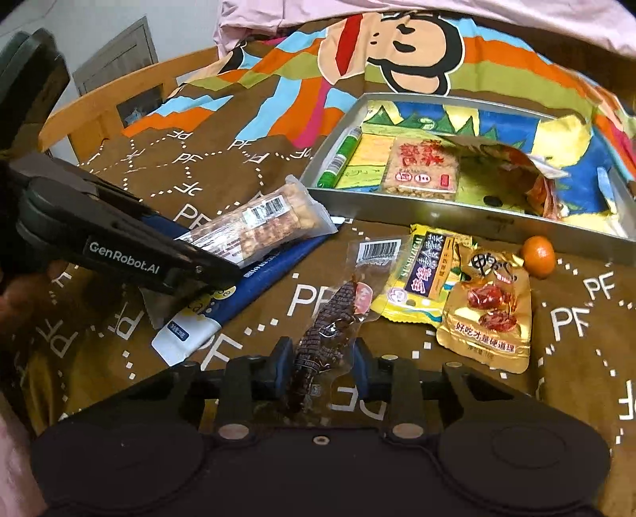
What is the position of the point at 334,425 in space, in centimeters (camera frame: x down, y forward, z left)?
(7.4, 13.2, -0.6)

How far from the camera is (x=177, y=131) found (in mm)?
352

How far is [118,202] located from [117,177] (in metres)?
0.158

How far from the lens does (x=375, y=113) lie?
39.4 centimetres

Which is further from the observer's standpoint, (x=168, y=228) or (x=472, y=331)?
(x=168, y=228)

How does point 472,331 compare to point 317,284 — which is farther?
point 317,284

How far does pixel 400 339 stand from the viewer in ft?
0.538

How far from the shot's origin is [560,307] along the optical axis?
0.483 feet

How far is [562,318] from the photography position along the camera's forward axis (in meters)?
0.139

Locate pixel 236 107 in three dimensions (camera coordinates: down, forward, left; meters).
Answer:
(-0.262, 0.403, 0.136)

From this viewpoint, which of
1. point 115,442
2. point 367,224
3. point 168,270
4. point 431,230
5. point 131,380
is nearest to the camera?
point 115,442

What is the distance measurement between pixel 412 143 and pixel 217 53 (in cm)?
69.7

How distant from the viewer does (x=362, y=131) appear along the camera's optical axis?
1.213ft

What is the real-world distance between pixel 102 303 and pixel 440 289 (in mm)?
245

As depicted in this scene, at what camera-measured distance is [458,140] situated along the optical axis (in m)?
0.250

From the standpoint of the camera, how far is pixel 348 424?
13.4 cm

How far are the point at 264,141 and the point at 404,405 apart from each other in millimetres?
347

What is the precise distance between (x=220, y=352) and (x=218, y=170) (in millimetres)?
227

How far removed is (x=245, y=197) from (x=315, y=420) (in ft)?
0.678

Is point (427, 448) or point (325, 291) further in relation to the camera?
point (325, 291)

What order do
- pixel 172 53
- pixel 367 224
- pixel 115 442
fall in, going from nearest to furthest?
pixel 115 442 < pixel 367 224 < pixel 172 53

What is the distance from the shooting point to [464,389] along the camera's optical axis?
0.072 m

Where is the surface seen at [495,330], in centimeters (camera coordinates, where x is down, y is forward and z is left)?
(3.4, 15.5, -10.4)
